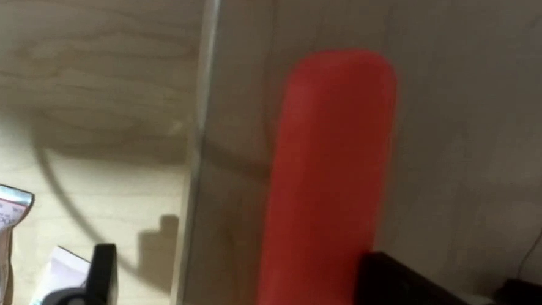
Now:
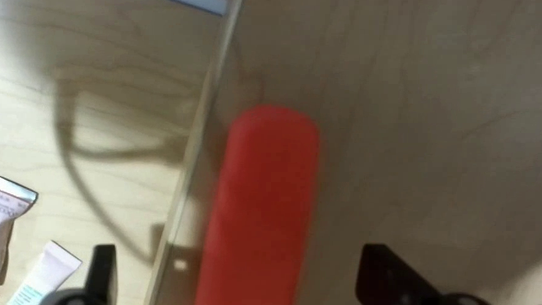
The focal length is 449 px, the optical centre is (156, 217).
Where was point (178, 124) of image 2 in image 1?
[181, 90]
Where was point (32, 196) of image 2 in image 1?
[28, 199]
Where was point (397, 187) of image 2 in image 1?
[459, 102]
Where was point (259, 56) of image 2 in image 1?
out of view
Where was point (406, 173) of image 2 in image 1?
[467, 82]
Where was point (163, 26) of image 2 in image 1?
out of view
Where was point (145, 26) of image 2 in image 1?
out of view
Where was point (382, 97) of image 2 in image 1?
out of view
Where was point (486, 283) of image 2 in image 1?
out of view
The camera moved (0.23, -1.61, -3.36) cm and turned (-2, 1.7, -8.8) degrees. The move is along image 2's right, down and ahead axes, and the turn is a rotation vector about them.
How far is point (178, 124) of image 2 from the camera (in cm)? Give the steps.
Match in image 1: (181, 90)
Lens distortion: small
Without the rotation = (181, 90) rotated by (2, -1.7, 8.8) degrees = (188, 78)
Disparity in y = 78 − 124 = -46 px
Pixels from centre = 78 − 217 = -139 px
Depth = (focal length × move down − pixels from centre × move ahead) / disparity = (449 × (-1.61) − (-139) × (-3.36)) / (-46) = (-722.89 − 467.04) / (-46) = -1189.93 / (-46) = 25.9 cm
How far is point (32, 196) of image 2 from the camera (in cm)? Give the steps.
Match in image 1: (28, 199)
Lens distortion: small
Without the rotation = (28, 199) rotated by (2, -1.7, 8.8) degrees = (19, 162)
Disparity in y = 162 − 196 = -34 px
Pixels from centre = 162 − 217 = -55 px
Depth = (focal length × move down − pixels from centre × move ahead) / disparity = (449 × (-1.61) − (-55) × (-3.36)) / (-34) = (-722.89 − 184.8) / (-34) = -907.69 / (-34) = 26.7 cm
